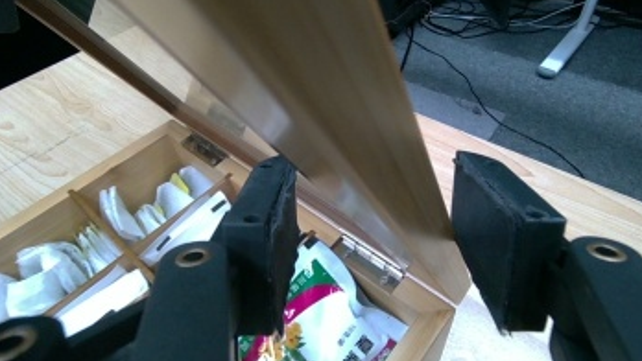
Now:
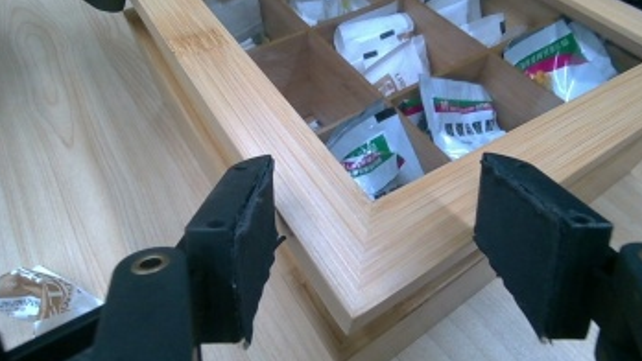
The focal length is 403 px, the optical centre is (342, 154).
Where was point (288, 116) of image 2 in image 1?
out of view
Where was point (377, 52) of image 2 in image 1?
hidden
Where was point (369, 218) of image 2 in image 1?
out of view
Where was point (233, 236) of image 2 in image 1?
on the gripper
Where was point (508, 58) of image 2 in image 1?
hidden
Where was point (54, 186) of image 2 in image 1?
out of view
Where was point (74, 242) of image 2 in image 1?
out of view
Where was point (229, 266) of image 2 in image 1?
on the gripper
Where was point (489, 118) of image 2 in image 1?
out of view
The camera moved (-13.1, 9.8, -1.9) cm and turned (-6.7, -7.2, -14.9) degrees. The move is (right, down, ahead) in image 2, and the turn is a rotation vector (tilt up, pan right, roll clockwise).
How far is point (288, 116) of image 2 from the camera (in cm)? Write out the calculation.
Match in image 1: out of view, so can't triangulate
Depth by eye ≈ 13.0 cm
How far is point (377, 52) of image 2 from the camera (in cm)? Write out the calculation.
Match in image 1: hidden, so can't triangulate
Depth by eye ≈ 22.9 cm
